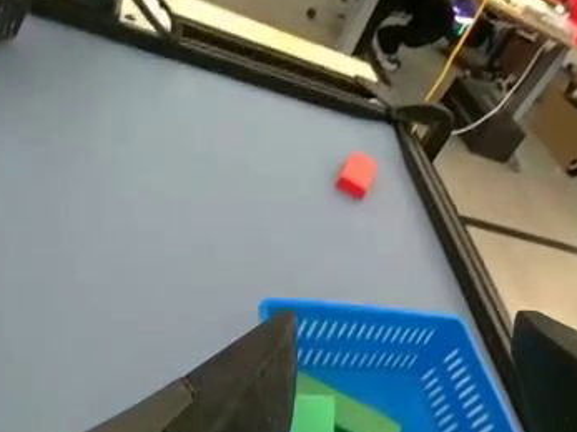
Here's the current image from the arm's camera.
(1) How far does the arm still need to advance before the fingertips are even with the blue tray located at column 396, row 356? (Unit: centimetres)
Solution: Approximately 22.2 cm.
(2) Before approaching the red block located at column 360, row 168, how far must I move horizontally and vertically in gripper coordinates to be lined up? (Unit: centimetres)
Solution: Aligning the claw with the red block located at column 360, row 168 in the gripper frame takes 0.5 cm to the left and 6.6 cm down.
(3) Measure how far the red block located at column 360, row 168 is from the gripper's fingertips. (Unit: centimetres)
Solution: About 43.6 cm from the red block located at column 360, row 168.
